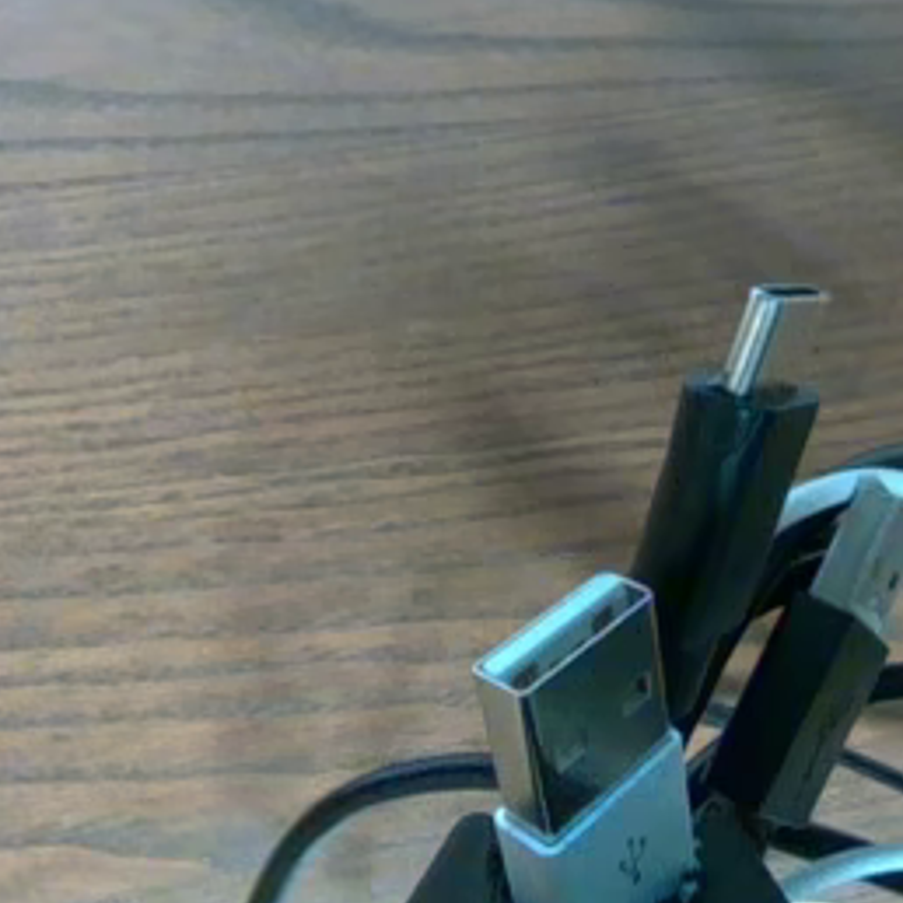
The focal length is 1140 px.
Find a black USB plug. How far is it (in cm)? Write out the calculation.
Location: (824, 656)
Opposite edges: (776, 631), (873, 678)
Apparent span = sqrt((873 - 776)^2 + (678 - 631)^2) = 108 px
True span: about 1.1 cm
Distance from the camera = focal length * true span / apparent span = 1140 * 1.1 / 108 = 11.6 cm
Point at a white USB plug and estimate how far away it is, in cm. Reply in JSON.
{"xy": [589, 817], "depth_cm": 7.8}
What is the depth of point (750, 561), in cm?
10.0
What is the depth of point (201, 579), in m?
0.292
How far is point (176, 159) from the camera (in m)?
0.322
